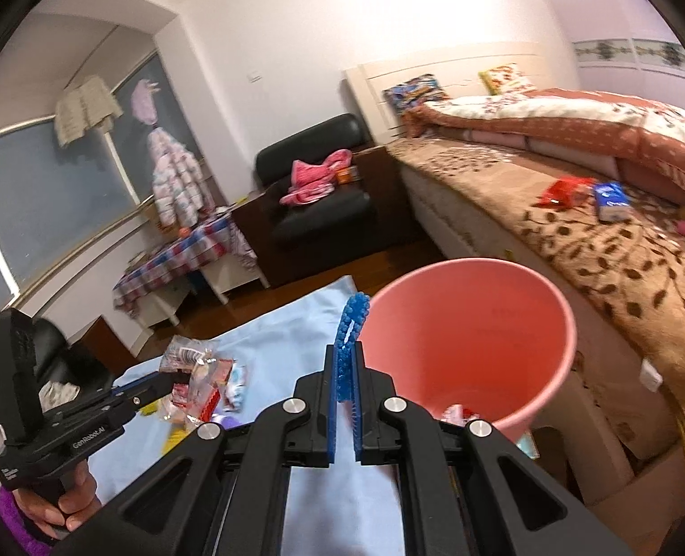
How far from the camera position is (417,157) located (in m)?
1.038

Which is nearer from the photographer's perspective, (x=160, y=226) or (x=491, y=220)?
(x=491, y=220)

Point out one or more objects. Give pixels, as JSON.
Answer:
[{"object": "blue foam net", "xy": [351, 330]}]

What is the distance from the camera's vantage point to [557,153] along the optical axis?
0.458 m

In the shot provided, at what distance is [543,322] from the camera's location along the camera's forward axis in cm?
23.4

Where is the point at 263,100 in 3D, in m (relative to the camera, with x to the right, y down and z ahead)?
(-0.593, -1.331, 1.700)

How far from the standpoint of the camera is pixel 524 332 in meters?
0.283

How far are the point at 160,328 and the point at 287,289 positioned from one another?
4.426 ft

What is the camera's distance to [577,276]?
0.858 ft

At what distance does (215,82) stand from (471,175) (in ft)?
6.753

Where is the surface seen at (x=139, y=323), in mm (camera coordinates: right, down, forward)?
(-1731, 382, 1871)

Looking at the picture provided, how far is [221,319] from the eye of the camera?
1645mm

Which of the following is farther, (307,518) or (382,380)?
(307,518)

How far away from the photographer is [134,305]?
69.90 inches

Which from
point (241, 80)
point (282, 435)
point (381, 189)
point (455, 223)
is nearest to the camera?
point (282, 435)

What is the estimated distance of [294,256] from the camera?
154.0 centimetres

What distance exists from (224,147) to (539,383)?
221.1cm

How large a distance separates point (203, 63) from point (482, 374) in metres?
2.501
